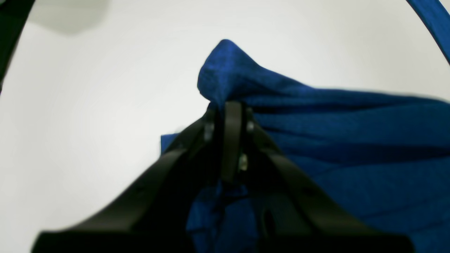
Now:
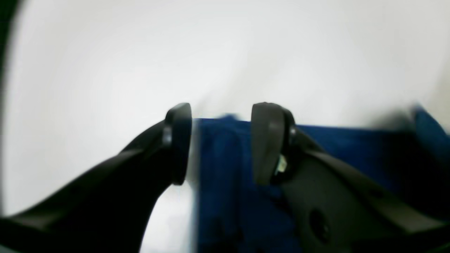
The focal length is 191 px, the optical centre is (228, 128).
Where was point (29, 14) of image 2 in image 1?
[14, 79]
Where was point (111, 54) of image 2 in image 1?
[87, 104]
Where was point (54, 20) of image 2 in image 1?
[36, 81]
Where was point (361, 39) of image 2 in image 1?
[312, 63]
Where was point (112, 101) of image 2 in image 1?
[87, 146]
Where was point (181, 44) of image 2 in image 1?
[150, 88]
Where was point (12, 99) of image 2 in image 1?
out of view
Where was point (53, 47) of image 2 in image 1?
[34, 104]
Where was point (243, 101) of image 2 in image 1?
hidden
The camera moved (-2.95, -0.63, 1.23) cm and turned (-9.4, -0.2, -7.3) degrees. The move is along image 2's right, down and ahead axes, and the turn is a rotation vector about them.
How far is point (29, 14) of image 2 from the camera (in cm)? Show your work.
Same point in image 1: (14, 79)
Lens distortion: too large to triangulate
Depth ≈ 16.4 cm
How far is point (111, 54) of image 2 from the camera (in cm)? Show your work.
Same point in image 1: (87, 104)
Lens distortion: small
With the camera's turn undone = (87, 104) rotated by (9.4, 0.2, 7.3) degrees = (88, 53)
Shift in x = 88 − 111 = -23 px
Pixels from centre = 88 − 228 = -140 px
Depth = (focal length × move right − pixels from centre × move ahead) / shift = (191 × (-2.95) − (-140) × 1.23) / (-23) = (-563.45 − (-172.2)) / (-23) = -391.25 / (-23) = 17.0 cm
